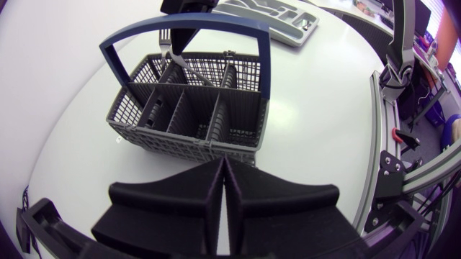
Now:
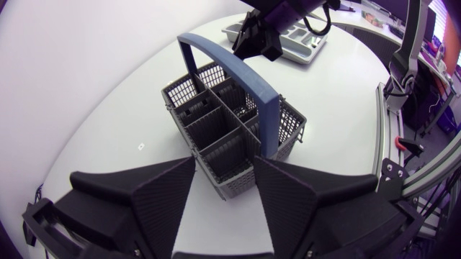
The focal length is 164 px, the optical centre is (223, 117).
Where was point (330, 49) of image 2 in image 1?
[321, 33]
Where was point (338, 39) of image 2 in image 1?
[330, 24]
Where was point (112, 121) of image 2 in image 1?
[89, 111]
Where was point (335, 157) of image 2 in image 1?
[331, 148]
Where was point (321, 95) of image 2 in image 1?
[314, 80]
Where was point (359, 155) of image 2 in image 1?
[355, 145]
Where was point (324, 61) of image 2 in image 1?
[316, 45]
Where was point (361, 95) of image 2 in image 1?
[355, 82]
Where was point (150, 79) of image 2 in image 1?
[128, 64]
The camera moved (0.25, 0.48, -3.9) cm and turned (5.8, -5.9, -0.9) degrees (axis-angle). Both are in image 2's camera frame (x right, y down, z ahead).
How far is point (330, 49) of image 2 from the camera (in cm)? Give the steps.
In image 1: (321, 33)
Lens distortion: too large to triangulate
Depth ~ 50.1 cm
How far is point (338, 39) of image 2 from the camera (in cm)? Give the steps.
In image 1: (330, 24)
Lens distortion: too large to triangulate
Depth ~ 54.5 cm
